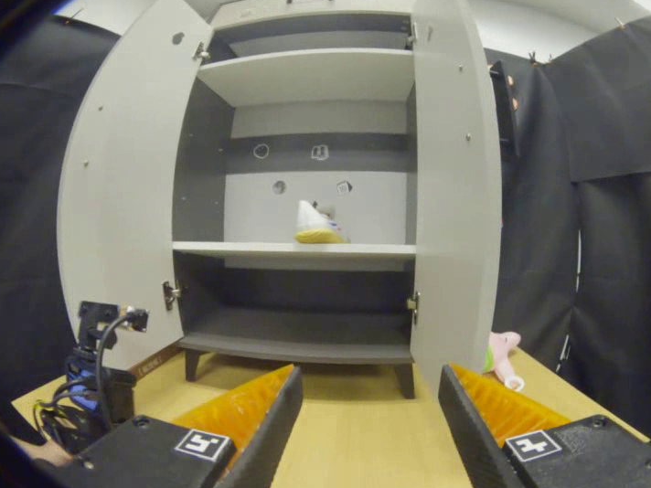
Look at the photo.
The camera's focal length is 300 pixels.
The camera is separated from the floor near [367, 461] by 30.8 cm.
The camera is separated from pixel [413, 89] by 57.2 cm.
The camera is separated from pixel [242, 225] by 78.7 cm.
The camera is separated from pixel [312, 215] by 48.4 cm.
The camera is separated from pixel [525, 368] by 54.8 cm.
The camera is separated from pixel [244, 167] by 77.8 cm.
